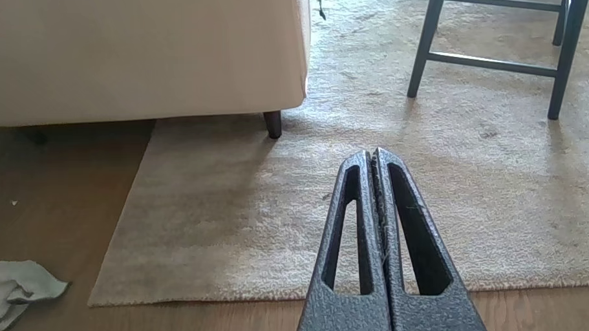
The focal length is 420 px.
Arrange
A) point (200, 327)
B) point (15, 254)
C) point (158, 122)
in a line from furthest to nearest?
point (158, 122) → point (15, 254) → point (200, 327)

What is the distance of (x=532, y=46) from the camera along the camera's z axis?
4.019 ft

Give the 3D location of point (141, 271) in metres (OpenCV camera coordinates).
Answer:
(-0.311, 0.218, 0.882)

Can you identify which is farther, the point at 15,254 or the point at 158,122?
the point at 158,122

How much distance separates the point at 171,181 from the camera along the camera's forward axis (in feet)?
3.413

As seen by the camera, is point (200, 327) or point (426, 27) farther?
point (426, 27)

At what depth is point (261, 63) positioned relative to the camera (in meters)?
0.862

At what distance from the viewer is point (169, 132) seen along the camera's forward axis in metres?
1.161

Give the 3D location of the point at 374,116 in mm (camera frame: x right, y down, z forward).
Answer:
(216, -130, 1102)

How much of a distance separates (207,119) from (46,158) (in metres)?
0.431

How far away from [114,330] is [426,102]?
90.6cm

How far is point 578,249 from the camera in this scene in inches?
30.19

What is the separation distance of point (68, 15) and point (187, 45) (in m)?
0.209

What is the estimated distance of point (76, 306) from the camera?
0.858 metres

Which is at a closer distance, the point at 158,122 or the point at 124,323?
the point at 124,323

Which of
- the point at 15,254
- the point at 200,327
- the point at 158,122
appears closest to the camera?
the point at 200,327

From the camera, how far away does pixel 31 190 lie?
1.094 metres

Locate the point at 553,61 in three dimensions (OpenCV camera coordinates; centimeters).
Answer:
(76.2, -30.9, 115.9)

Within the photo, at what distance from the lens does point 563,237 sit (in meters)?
0.788

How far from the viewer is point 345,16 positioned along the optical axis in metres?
1.461

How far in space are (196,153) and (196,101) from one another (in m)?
0.188

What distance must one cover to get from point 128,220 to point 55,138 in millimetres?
417

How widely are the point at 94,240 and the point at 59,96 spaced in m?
0.320
